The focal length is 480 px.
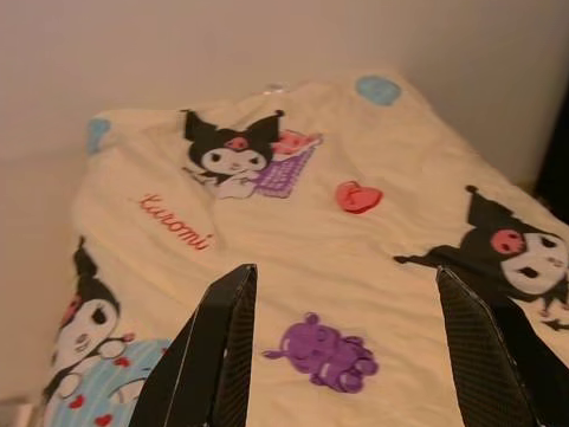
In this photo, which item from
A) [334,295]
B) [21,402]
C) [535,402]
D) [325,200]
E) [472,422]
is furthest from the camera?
[325,200]

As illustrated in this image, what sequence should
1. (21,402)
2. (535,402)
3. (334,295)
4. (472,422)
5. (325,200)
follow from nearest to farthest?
(535,402) < (472,422) < (21,402) < (334,295) < (325,200)

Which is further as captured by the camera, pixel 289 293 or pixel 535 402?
pixel 289 293

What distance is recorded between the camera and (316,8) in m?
0.882

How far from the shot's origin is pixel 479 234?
631mm

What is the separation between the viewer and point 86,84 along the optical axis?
867 millimetres

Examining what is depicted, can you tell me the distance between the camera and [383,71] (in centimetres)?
97.7

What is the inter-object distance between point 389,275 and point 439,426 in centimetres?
20.6

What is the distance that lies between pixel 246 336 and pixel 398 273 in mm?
524

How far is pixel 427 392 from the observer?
0.458m

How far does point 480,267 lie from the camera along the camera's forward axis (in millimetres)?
588

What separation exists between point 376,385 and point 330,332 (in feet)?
0.261

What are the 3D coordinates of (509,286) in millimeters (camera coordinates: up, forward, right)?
(-88, 560, 270)

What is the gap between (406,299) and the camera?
0.561m

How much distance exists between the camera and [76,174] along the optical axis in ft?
2.783

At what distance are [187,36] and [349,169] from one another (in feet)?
1.240

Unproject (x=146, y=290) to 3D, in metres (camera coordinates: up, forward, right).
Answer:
(-0.088, 0.554, -0.157)

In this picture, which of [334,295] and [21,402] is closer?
[21,402]

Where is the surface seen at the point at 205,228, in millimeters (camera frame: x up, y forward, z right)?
(-22, 671, -109)

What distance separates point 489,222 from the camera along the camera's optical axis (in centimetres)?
64.2

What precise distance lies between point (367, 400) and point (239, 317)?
0.407 metres

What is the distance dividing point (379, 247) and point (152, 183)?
1.150 feet

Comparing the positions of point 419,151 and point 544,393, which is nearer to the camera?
point 544,393
